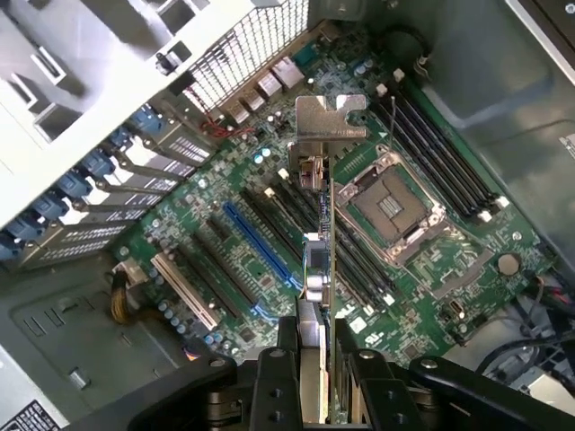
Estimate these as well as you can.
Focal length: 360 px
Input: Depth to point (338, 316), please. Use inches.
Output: 13.1 inches
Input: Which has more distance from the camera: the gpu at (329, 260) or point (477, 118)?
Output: Point (477, 118)
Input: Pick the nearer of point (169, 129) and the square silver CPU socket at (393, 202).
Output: Point (169, 129)
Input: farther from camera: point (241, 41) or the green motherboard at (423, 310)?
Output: The green motherboard at (423, 310)
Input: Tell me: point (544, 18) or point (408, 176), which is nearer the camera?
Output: Point (544, 18)
